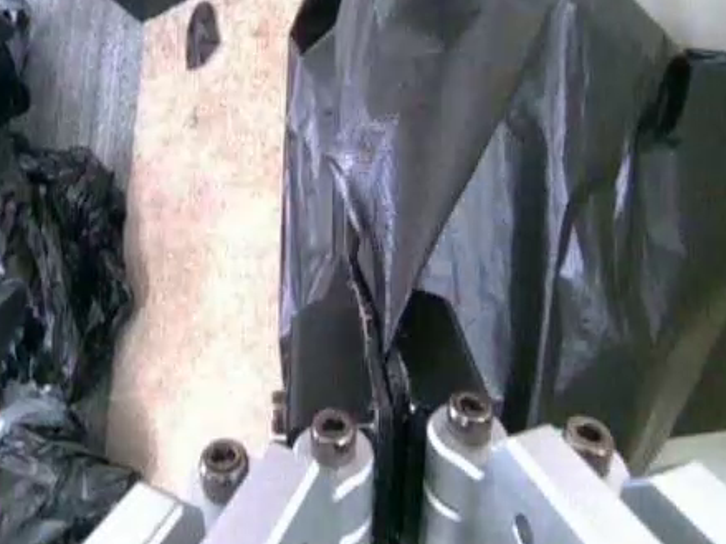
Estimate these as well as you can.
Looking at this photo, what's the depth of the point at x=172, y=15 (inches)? 28 inches
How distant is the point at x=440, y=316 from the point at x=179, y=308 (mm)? 566 millimeters
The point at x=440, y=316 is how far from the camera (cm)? 12 centimeters
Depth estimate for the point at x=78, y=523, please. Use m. 0.57 meters
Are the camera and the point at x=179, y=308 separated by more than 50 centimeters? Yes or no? yes
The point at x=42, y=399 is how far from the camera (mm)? 595 millimeters
